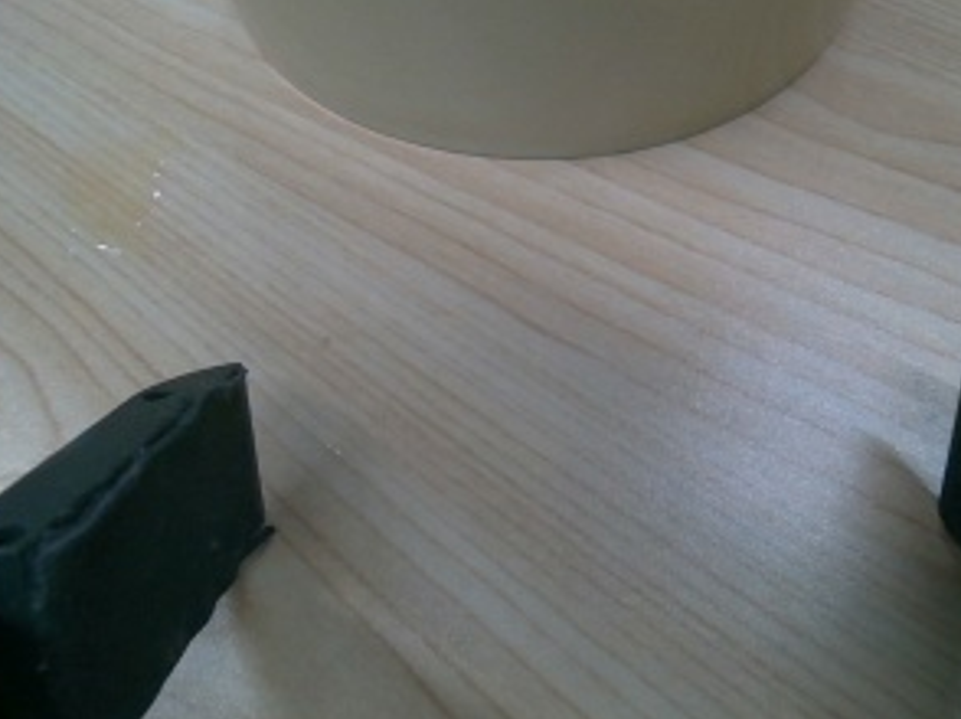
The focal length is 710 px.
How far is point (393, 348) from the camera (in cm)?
10.8
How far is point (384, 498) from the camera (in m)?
0.10
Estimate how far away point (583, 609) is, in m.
0.09
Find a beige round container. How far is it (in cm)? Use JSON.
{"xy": [498, 47], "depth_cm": 10.3}
